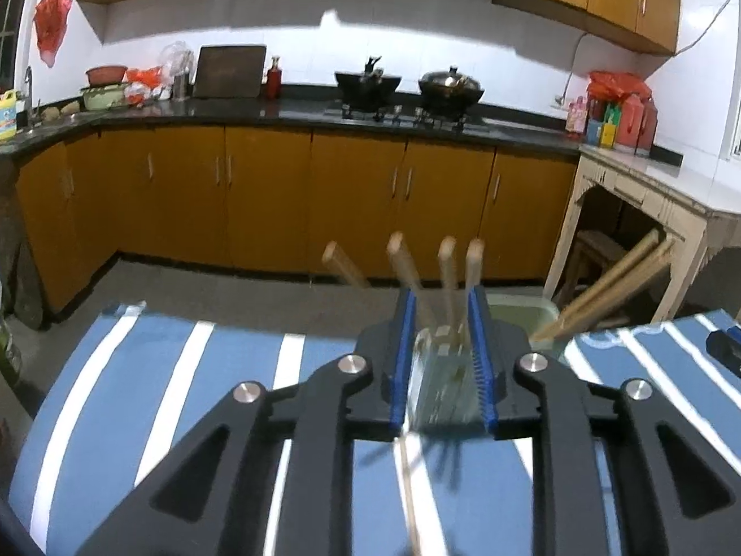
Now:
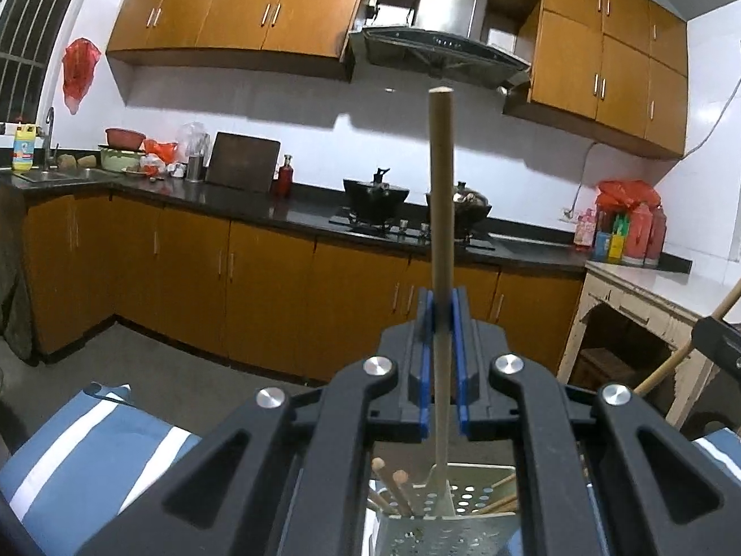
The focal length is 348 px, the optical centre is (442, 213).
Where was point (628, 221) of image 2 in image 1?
[620, 110]
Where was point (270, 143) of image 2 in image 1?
[256, 48]
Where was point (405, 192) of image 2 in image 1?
[398, 80]
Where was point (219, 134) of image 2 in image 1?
[203, 49]
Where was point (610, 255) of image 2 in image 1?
[602, 142]
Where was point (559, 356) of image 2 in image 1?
[556, 236]
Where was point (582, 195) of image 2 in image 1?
[573, 83]
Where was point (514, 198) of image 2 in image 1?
[506, 85]
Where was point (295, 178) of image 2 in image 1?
[284, 79]
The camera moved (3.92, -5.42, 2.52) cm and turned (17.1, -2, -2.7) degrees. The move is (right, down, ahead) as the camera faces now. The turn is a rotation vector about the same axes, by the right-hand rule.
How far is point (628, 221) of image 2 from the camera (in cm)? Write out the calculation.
In image 1: (620, 110)
Lens distortion: too large to triangulate
Estimated depth ≈ 184.4 cm
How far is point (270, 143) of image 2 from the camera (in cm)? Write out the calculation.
In image 1: (256, 48)
Lens distortion: too large to triangulate
Estimated depth ≈ 173.1 cm
